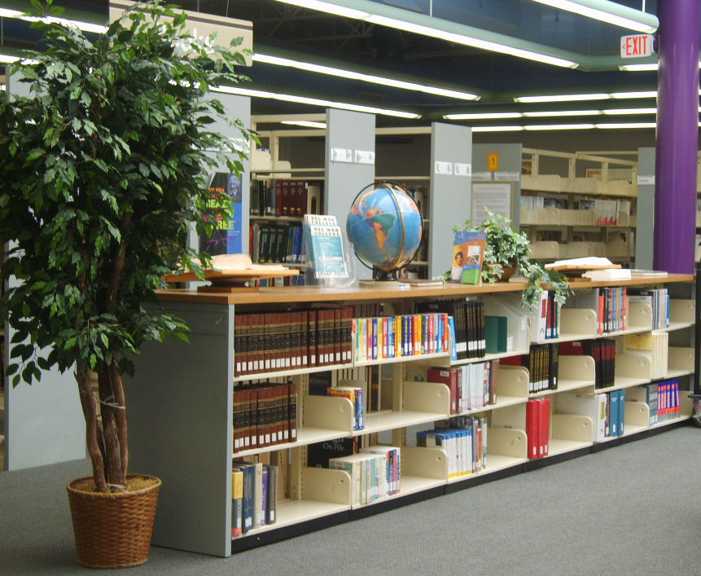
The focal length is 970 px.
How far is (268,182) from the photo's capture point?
887cm

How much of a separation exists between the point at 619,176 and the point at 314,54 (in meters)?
4.82

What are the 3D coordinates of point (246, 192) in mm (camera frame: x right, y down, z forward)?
(-845, -773, 7883)

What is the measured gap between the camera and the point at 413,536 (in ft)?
15.2

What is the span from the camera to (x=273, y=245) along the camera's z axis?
8.74 m

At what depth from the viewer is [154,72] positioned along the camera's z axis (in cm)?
382

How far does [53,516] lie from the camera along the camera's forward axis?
16.1 feet

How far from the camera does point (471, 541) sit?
180 inches

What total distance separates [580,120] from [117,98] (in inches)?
592

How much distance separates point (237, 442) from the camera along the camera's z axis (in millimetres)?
4293

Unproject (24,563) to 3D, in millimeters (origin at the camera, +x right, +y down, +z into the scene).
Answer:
(-1387, 1172, 4141)

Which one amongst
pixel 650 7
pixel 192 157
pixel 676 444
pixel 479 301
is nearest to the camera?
pixel 192 157

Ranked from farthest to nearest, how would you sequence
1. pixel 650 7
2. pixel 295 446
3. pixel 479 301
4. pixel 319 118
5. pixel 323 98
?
pixel 323 98
pixel 650 7
pixel 319 118
pixel 479 301
pixel 295 446

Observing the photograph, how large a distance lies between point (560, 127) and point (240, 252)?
40.5ft

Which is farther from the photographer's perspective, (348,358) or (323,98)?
(323,98)

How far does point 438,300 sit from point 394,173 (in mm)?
16208

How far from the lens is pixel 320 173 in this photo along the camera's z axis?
1728cm

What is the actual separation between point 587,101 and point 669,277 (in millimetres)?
8918

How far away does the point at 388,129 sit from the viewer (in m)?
9.45

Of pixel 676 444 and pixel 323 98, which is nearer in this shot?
pixel 676 444

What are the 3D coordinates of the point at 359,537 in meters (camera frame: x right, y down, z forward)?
(0.04, 1.18, 4.60)

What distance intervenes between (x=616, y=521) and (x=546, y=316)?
1.67m

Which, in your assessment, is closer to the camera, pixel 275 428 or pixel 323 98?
pixel 275 428
